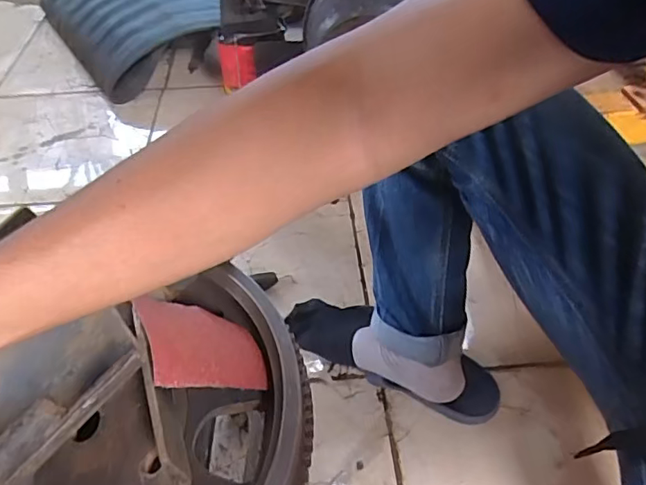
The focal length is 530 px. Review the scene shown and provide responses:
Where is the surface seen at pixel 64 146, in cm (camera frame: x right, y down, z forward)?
(-53.6, -19.9, 110.7)

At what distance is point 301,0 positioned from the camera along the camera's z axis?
1.081 metres

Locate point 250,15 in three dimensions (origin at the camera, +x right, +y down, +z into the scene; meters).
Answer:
(-0.152, -0.476, 1.120)

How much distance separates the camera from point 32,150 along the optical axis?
110.5 centimetres

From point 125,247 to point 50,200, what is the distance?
0.869 metres

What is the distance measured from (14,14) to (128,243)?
64.92 inches

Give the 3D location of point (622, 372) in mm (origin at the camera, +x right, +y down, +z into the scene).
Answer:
(231, 100, 412)

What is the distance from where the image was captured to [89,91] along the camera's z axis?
4.175 feet

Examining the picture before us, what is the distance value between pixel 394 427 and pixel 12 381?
0.484 metres

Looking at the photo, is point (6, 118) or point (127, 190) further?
point (6, 118)

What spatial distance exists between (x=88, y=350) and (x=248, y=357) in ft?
0.336

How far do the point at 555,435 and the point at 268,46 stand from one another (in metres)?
0.859

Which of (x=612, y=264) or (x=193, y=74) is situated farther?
(x=193, y=74)

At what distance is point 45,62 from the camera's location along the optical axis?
1.360m

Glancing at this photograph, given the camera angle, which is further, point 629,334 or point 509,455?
point 509,455

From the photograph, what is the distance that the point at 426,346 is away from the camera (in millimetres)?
602

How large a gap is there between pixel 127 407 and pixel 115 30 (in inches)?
47.18

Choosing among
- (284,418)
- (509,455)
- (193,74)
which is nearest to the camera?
(284,418)

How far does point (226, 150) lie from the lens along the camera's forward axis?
24.5 centimetres

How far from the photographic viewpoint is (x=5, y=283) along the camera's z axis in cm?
23.7

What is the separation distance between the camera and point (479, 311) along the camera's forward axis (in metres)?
0.820

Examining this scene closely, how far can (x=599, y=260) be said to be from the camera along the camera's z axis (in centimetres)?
42.4

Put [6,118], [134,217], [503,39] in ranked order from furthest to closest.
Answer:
[6,118], [134,217], [503,39]
